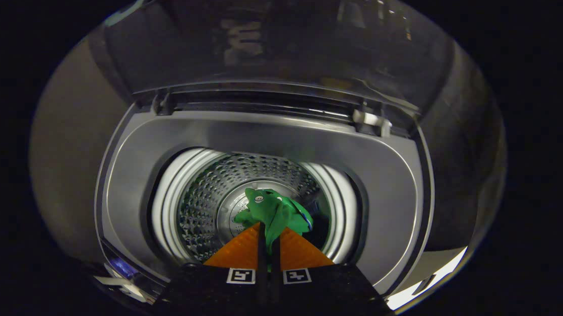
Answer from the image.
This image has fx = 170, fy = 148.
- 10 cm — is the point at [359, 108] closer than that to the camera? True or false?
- False.
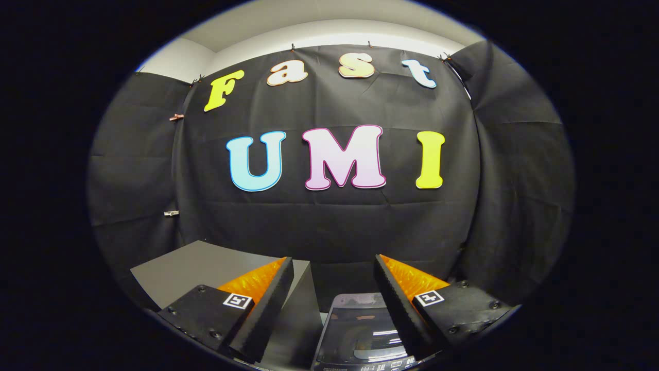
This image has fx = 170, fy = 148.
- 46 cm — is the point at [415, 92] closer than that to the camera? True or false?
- False.
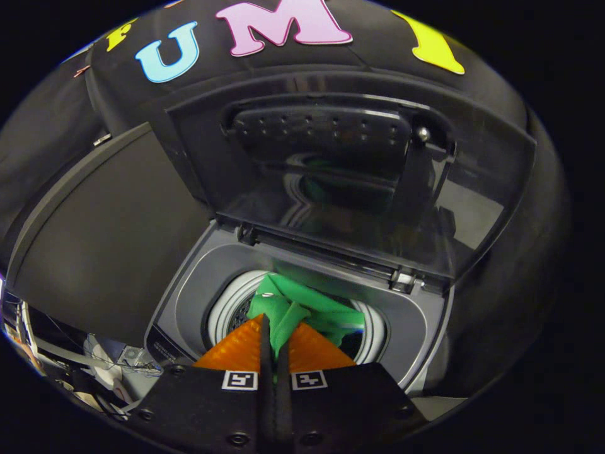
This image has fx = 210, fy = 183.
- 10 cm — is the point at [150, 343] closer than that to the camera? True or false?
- False.
